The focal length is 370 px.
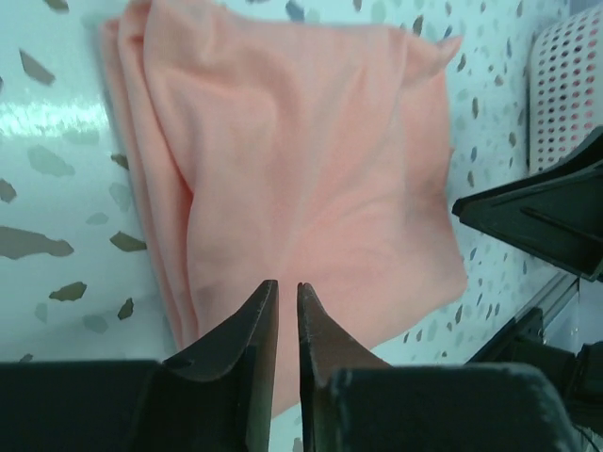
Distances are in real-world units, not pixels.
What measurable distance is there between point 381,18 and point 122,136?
20.4 centimetres

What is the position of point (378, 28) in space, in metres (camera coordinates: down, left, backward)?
(-0.120, -0.042, -0.218)

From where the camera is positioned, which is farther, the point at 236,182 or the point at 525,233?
the point at 525,233

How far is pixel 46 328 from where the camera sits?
0.15m

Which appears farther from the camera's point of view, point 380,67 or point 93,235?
point 380,67

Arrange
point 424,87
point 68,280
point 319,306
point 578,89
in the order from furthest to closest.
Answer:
1. point 578,89
2. point 424,87
3. point 68,280
4. point 319,306

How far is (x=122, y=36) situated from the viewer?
5.65 inches

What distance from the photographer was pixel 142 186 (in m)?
0.17

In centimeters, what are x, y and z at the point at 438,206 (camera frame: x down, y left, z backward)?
(-1.8, -10.6, -29.8)

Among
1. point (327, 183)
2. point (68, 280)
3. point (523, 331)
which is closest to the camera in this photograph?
point (68, 280)

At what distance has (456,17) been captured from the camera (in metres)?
0.33

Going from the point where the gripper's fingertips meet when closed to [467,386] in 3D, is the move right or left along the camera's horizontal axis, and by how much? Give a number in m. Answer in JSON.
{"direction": "right", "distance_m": 0.022}

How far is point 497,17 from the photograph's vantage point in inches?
14.94

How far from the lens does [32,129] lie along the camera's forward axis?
141 millimetres

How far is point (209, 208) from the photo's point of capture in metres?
0.16

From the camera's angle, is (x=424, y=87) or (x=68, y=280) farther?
(x=424, y=87)

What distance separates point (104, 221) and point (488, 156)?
1.230 ft

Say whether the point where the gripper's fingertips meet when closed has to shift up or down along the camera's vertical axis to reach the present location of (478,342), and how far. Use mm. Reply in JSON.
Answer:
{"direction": "down", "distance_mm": 104}

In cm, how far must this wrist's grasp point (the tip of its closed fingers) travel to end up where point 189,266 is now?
4.9

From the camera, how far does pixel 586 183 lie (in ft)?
0.70

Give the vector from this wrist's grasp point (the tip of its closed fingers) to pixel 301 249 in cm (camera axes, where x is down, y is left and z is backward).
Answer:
(-1.3, -0.5, -6.0)

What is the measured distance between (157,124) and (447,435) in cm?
15.9

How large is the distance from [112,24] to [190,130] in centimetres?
5.6

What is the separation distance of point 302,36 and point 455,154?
0.732 feet

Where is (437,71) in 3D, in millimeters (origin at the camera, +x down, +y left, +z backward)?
(-112, -92, -258)

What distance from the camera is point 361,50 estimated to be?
203 mm

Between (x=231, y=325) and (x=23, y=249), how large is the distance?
0.342 ft
